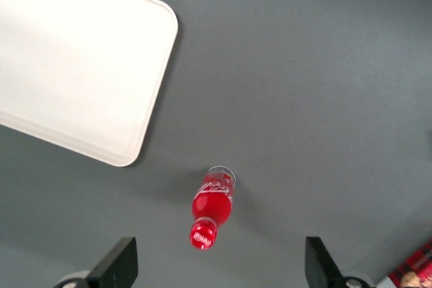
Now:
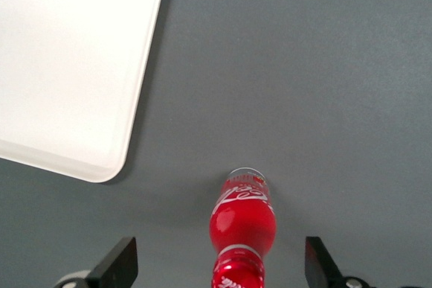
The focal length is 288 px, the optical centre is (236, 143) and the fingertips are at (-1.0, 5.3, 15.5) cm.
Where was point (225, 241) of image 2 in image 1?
[200, 215]
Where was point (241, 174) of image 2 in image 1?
[216, 172]
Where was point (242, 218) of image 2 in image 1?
[211, 204]
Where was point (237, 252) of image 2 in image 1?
[204, 221]
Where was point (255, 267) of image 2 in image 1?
[212, 229]
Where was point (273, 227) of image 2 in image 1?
[229, 210]
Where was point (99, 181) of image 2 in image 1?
[120, 165]
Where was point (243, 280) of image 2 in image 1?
[205, 235]
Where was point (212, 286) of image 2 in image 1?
[189, 237]
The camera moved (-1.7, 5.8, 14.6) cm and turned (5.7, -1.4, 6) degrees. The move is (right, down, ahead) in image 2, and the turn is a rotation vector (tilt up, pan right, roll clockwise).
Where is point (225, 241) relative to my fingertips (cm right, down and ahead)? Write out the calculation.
In image 1: (200, 215)
Lens distortion: small
With the camera's turn undone = (200, 215) rotated by (-5.7, 1.4, -6) degrees = (216, 249)
Shift in x = 216 - 225 = -9 px, too small to triangulate
Depth ≈ 18.8 cm
Right of the camera = (x - centre x) * depth / focal length = (225 - 236) * 18.8 / 288 = -0.7 cm
Down from the camera = (y - centre y) * depth / focal length = (241 - 143) * 18.8 / 288 = 6.4 cm
Offset = (right, down, depth) - fingertips = (-0.7, 6.4, 18.8) - (-1.0, 5.3, 15.5) = (0.3, 1.1, 3.3) cm
Would closing now pinch that exact spot? no
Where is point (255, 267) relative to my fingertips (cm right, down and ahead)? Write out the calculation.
In image 1: (212, 229)
Lens distortion: small
With the camera's turn undone = (212, 229) rotated by (-5.7, 1.4, -6) degrees = (229, 263)
Shift in x = 229 - 255 = -26 px
Pixels from centre = 229 - 236 = -7 px
Depth = (focal length * move right - pixels from centre * move ahead) / shift = (288 * (-1.7) - (-7) * 14.6) / (-26) = (-489.6 - (-102.2)) / (-26) = -387.4 / (-26) = 14.9 cm
Right of the camera = (x - centre x) * depth / focal length = (255 - 236) * 14.9 / 288 = 1.0 cm
Down from the camera = (y - centre y) * depth / focal length = (267 - 143) * 14.9 / 288 = 6.4 cm
Offset = (right, down, depth) - fingertips = (1.0, 6.4, 14.9) - (-1.0, 5.3, 15.5) = (2.0, 1.1, -0.6) cm
Would closing now pinch that exact spot? maybe
